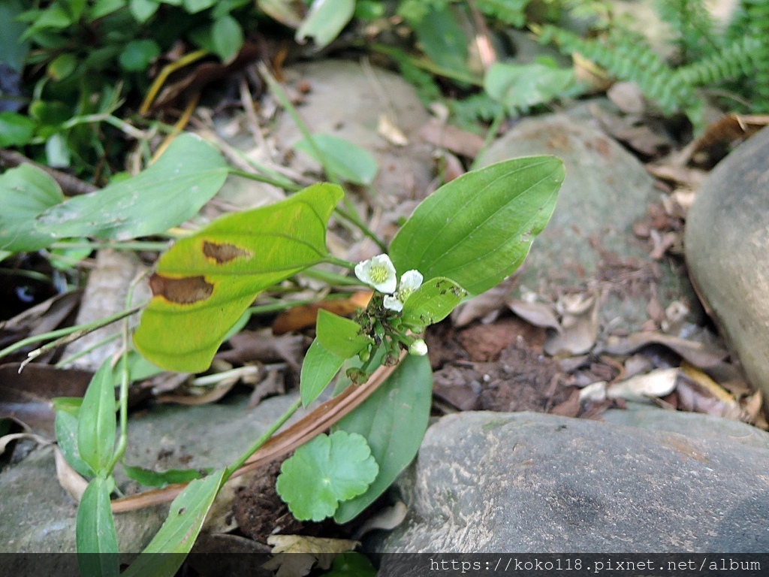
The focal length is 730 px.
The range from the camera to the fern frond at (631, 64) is 386 millimetres.
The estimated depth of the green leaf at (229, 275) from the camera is 213 millimetres.
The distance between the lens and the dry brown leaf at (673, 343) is 309 millimetres.
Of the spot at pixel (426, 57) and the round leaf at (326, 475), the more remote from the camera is the spot at pixel (426, 57).
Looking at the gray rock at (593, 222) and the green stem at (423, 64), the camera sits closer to the gray rock.
